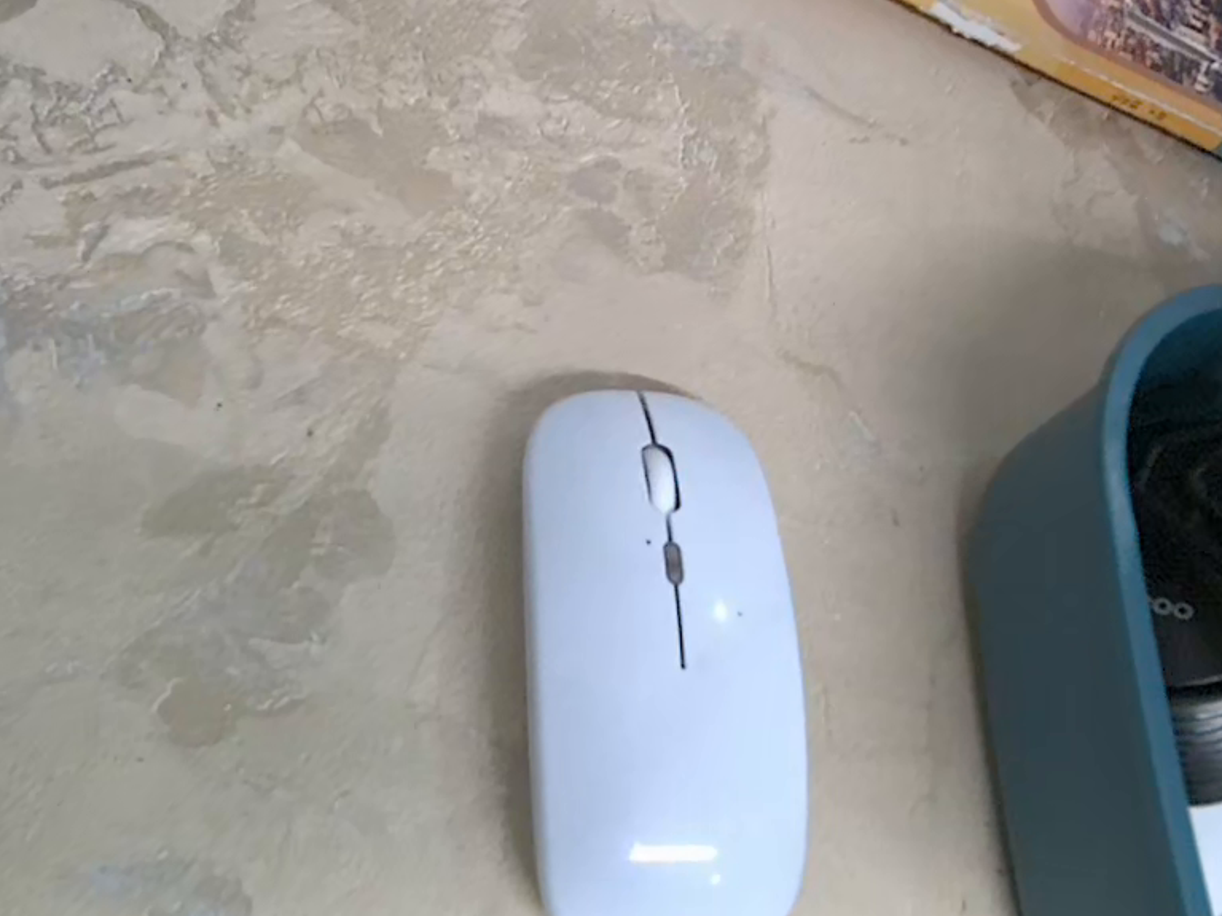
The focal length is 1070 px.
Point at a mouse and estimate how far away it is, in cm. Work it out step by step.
Position in the image: (661, 598)
Endpoints: (528, 686), (802, 675)
Size in the image = sqrt((802 - 528)^2 + (686 - 675)^2) = 274 px
Actual size ≈ 5.4 cm
Distance = focal length * actual size / size in the image = 1070 * 5.4 / 274 = 21.1 cm
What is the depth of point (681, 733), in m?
0.199
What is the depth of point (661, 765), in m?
0.197
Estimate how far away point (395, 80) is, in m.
0.259
